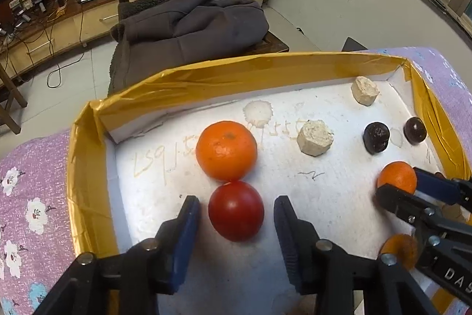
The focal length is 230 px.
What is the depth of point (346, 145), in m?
0.165
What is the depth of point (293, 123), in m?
0.164
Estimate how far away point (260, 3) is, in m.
1.606
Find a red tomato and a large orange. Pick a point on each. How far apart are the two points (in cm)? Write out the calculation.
Red tomato: pixel (236, 210), depth ≈ 10.3 cm
Large orange: pixel (227, 150), depth ≈ 11.4 cm
Offset across the image ≈ 2.9 cm
Depth offset = 11.4 - 10.3 = 1.1 cm
Distance = √(offset across the image² + depth offset²) = √(2.9² + 1.1²) = 3.1 cm
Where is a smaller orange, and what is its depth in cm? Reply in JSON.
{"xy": [397, 176], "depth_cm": 13.2}
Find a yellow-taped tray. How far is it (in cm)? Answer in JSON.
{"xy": [90, 147], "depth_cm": 10.0}
